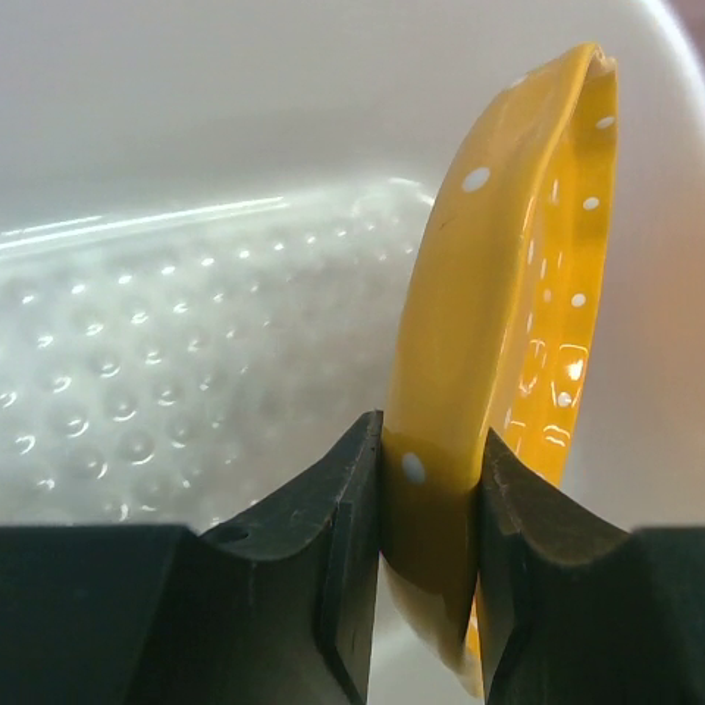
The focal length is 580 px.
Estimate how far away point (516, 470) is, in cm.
10.3
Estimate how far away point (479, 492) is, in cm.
10.2
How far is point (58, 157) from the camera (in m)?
0.205
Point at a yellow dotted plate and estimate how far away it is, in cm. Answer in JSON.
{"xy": [503, 300], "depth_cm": 10.2}
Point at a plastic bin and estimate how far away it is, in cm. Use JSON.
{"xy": [204, 182], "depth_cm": 25.4}
